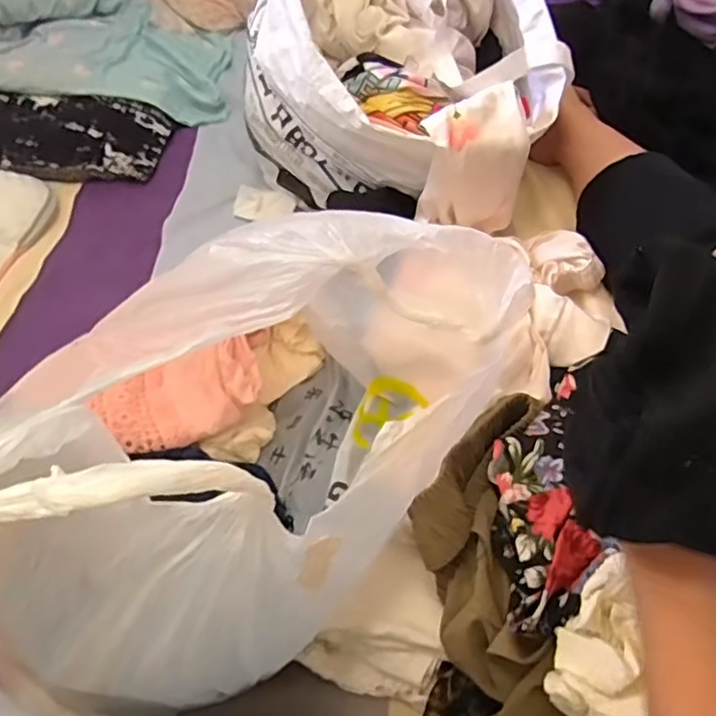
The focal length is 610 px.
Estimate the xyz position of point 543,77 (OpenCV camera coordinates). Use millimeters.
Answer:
(211, -320, 640)

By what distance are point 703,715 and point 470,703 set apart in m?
0.261

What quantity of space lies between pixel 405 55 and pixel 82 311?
504 mm

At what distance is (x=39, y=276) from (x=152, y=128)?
0.893 ft

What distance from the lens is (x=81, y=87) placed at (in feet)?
3.113

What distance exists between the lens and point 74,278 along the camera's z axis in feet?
2.853

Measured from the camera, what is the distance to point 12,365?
0.796 meters

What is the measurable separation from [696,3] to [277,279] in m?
0.673

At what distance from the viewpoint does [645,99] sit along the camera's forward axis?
2.335 feet

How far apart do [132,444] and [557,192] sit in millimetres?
557

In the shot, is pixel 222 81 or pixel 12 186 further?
pixel 222 81

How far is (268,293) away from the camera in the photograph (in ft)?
1.514

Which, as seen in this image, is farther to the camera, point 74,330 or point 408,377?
point 74,330

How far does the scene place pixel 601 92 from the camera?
2.431ft

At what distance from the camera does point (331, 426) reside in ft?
1.962

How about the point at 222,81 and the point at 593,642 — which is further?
the point at 222,81

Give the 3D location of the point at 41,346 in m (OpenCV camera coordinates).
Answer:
(-0.362, -0.022, 0.805)

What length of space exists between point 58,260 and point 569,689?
808 millimetres

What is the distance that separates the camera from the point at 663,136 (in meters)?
0.679

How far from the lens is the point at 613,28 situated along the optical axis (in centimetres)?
75.4

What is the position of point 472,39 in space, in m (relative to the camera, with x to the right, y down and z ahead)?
(0.145, -0.404, 0.721)

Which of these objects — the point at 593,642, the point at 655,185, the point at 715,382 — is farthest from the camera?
the point at 655,185

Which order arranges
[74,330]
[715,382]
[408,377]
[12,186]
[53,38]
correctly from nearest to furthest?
1. [715,382]
2. [408,377]
3. [74,330]
4. [12,186]
5. [53,38]
